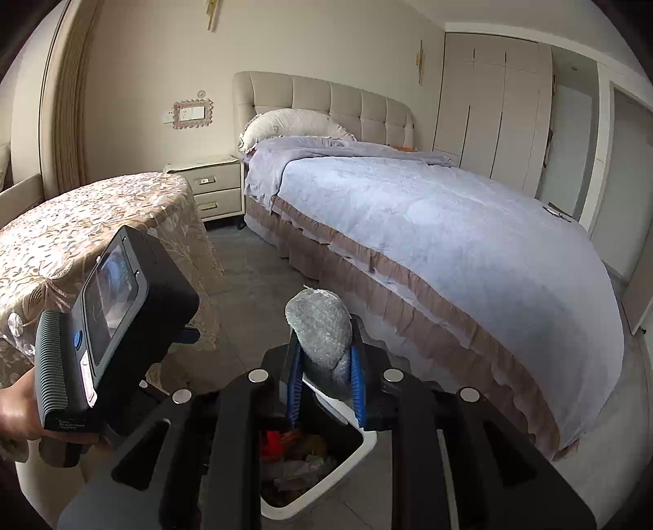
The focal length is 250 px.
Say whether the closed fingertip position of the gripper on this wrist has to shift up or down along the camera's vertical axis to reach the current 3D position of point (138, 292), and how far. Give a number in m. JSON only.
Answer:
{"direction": "up", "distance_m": 0.027}

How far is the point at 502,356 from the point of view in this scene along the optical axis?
0.423 meters

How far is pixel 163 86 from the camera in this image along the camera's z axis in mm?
1020

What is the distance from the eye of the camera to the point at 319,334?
10.3 cm

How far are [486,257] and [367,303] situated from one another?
0.433 meters

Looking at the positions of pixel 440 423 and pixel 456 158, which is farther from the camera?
pixel 456 158

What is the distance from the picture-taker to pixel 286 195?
1.048 meters

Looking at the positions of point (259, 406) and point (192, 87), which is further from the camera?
point (192, 87)

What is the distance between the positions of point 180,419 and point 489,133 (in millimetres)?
3336

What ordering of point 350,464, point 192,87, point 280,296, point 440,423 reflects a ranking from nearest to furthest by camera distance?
point 440,423
point 350,464
point 280,296
point 192,87

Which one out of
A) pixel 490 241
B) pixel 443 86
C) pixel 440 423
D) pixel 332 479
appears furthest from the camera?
pixel 443 86

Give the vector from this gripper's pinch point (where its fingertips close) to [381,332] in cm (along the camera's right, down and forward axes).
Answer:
(18.1, 17.3, 65.5)

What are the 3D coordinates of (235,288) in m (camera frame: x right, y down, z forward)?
(-0.386, 0.090, 1.032)

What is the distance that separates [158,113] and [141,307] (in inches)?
68.88

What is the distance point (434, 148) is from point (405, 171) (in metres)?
2.420

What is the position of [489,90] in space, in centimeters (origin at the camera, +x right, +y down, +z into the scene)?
(194.8, -211.5, 193.8)

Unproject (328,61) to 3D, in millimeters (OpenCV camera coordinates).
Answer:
(25, -1696, 1543)

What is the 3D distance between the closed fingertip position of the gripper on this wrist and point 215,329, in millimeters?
341

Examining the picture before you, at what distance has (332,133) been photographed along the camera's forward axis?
160.4cm

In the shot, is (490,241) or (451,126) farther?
(451,126)

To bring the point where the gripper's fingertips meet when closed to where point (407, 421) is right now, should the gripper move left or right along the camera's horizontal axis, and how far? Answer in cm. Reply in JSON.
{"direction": "right", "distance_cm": 2.1}

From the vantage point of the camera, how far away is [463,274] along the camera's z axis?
1.620 ft

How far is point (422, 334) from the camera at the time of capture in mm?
638

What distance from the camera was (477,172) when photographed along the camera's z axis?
2.498 metres

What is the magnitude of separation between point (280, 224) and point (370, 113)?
5.165 feet

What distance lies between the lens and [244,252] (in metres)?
1.298

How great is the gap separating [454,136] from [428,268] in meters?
2.973
